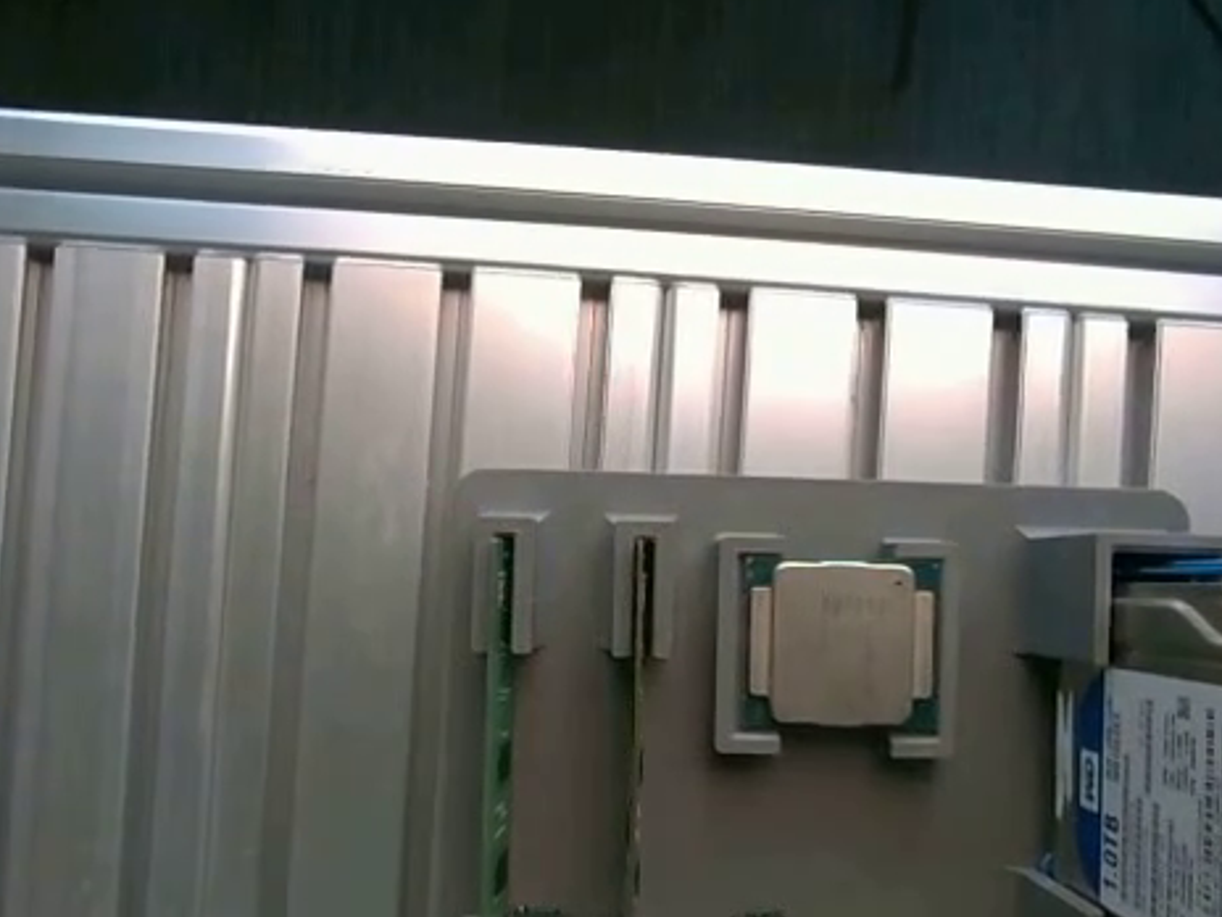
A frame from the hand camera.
the square silver processor at 841,673, width
A rough figure will do. Use a full sentence.
From the image, the width of the square silver processor at 841,673 is estimated at 4 centimeters.
From where this photo was taken, how far away is the square silver processor at 841,673? A rough figure will do. Use a full sentence.
The camera is separated from the square silver processor at 841,673 by 28 centimeters.
